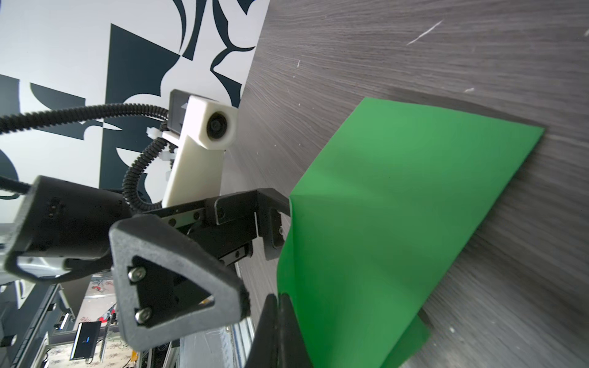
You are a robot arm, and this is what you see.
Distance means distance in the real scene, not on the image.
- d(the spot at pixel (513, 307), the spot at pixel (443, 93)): 120 mm
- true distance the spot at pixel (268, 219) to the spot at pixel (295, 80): 218 mm
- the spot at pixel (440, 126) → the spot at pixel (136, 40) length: 615 mm
